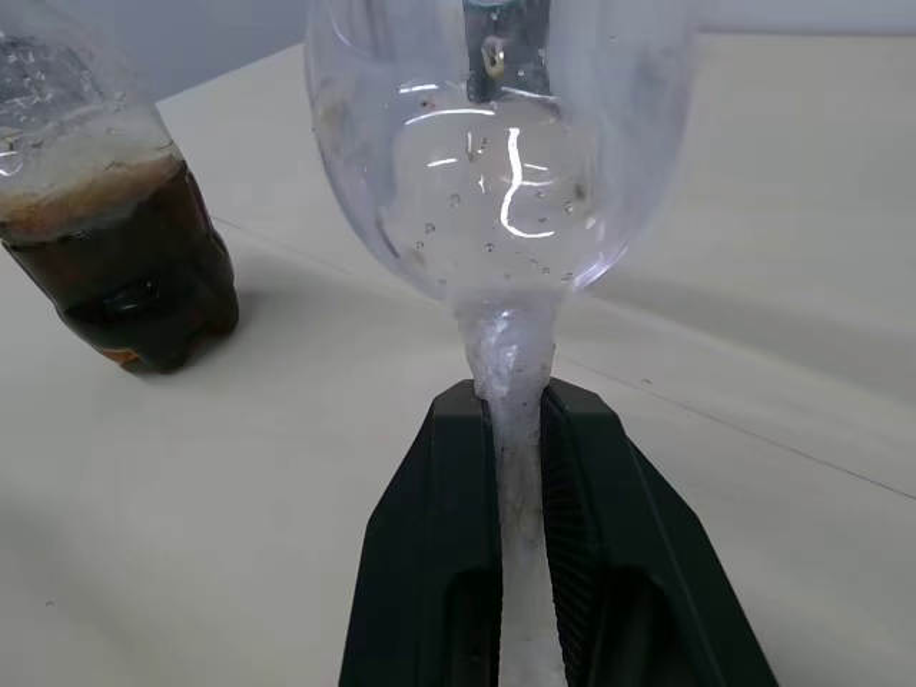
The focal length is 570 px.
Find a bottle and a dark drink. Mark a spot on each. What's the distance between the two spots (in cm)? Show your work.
Bottle: pixel (106, 225), depth ≈ 18.9 cm
Dark drink: pixel (129, 256), depth ≈ 19.8 cm
Offset in the image plane ≈ 1.0 cm
Depth offset = 19.8 - 18.9 = 0.9 cm
Straight-line distance = sqrt(offset in the image plane^2 + depth offset^2) = sqrt(1.0^2 + 0.9^2) = 1.3 cm
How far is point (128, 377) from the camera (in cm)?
22.8
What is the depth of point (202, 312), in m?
0.221
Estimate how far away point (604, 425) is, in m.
0.075
